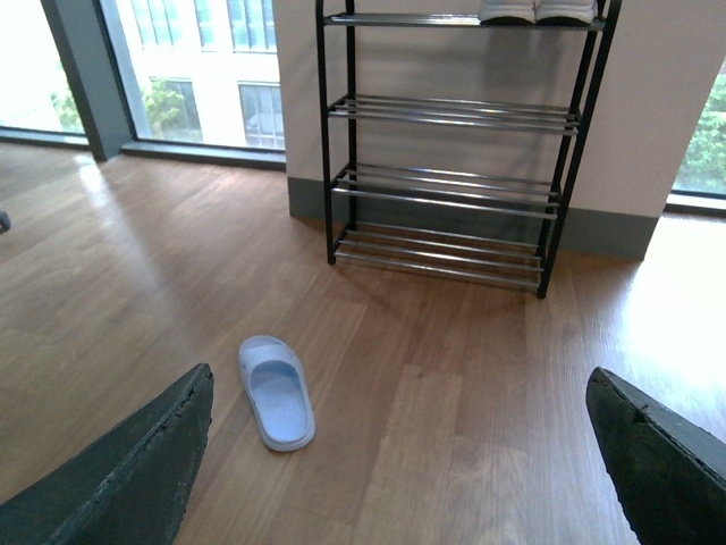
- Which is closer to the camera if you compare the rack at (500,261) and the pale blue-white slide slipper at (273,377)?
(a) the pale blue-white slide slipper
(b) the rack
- a
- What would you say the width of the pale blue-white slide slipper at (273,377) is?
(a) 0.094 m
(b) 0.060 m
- a
